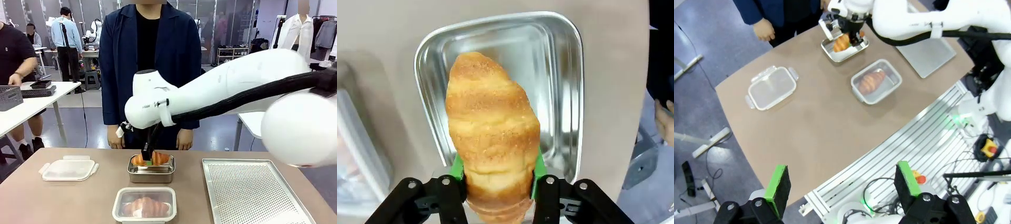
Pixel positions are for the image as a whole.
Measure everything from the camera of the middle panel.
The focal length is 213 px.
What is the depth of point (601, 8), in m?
0.19
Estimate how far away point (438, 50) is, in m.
0.18
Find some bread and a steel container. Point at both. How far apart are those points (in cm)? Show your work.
Bread: at (491, 120), depth ≈ 10.5 cm
Steel container: at (561, 67), depth ≈ 18.9 cm
Offset in the image plane ≈ 7.2 cm
Depth offset = 18.9 - 10.5 = 8.4 cm
Distance = √(offset in the image plane² + depth offset²) = √(7.2² + 8.4²) = 11.1 cm
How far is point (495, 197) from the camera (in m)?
0.10
